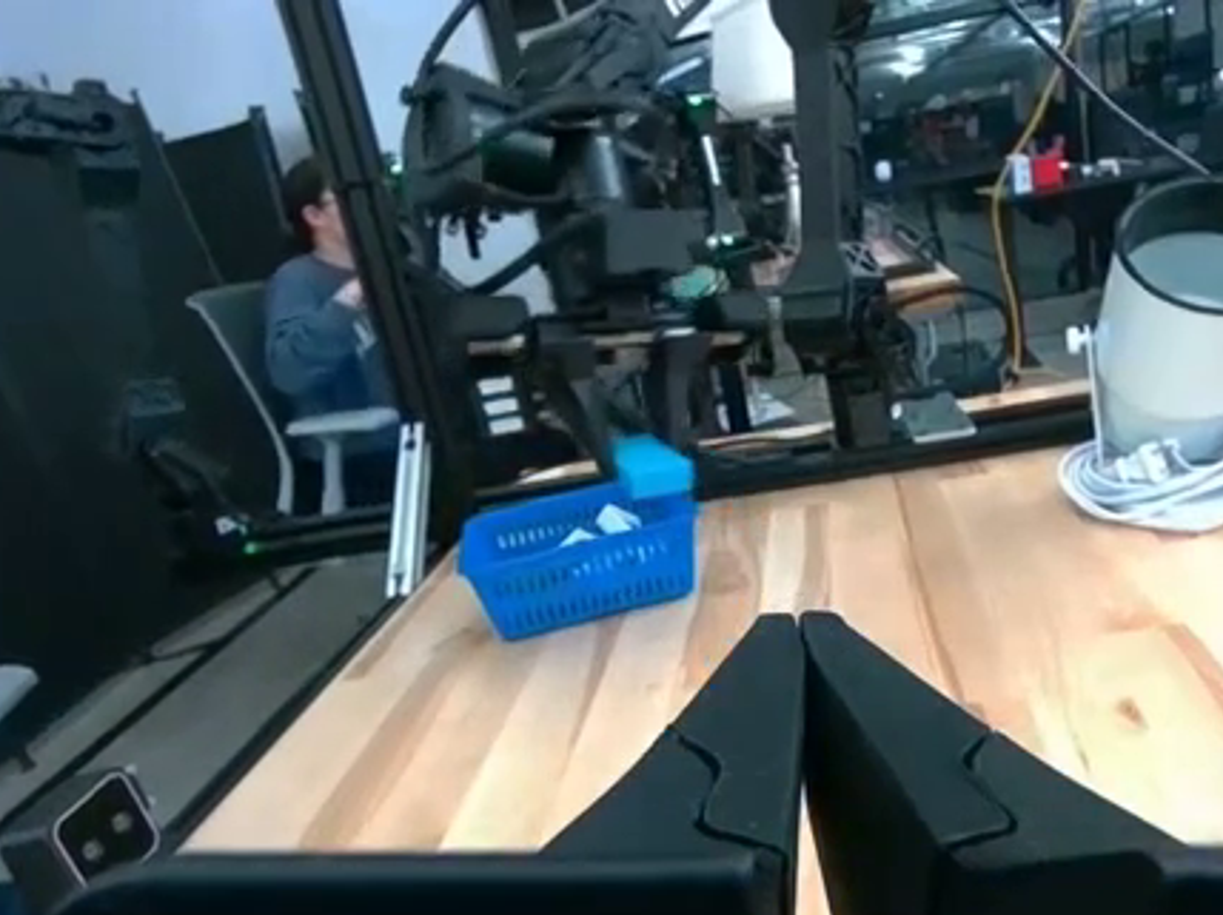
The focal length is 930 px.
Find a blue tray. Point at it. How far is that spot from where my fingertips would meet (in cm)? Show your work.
Where the fingertips would meet: at (821, 664), depth: about 10.9 cm
Blue tray: at (574, 560), depth: about 58.1 cm
Forward = object depth - fingertip depth = 58.1 - 10.9 = 47.2 cm
Right of the fingertips: about -10.8 cm
Down from the fingertips: about 1.5 cm
Straight-line distance = sqrt(forward^2 + right^2 + down^2) = sqrt(47.2^2 + (-10.8)^2 + 1.5^2) = 48.4 cm
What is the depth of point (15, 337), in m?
2.513
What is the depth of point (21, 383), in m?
2.509
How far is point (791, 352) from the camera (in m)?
0.735
